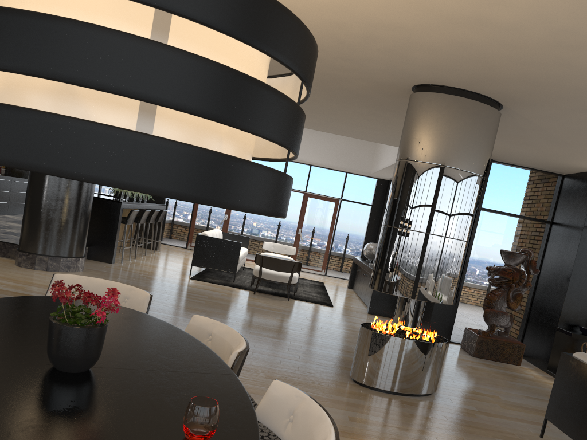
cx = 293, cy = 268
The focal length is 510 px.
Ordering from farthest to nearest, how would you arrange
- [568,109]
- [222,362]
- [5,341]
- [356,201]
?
[356,201], [568,109], [222,362], [5,341]

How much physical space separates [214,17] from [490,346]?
23.0ft

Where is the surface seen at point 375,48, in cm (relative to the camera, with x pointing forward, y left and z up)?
(375, -61, 163)

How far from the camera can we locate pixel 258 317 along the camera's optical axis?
6.71 metres

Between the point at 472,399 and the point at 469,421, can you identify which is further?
the point at 472,399

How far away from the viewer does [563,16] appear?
8.89 feet

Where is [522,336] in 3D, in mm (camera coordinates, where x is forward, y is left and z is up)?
(7567, -3424, -1011)

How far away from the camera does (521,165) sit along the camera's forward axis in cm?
730

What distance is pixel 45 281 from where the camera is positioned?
632 cm

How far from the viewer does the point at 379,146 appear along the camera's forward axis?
11.9 metres

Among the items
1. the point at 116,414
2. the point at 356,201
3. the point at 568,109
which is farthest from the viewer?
the point at 356,201

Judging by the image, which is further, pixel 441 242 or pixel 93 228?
pixel 93 228

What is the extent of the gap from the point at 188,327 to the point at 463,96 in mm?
3138

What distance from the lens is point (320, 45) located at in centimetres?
391

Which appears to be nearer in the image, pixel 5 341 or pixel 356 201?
pixel 5 341

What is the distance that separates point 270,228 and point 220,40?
14349mm

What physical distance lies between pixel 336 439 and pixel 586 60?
3.04 meters

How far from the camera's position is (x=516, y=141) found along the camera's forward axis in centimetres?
581

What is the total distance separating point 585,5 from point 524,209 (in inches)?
207

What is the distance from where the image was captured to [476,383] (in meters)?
5.54

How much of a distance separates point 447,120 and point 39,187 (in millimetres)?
5313

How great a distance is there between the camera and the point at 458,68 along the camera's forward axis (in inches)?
150

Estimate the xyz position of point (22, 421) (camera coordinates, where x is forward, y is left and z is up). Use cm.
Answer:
(130, 70, -39)
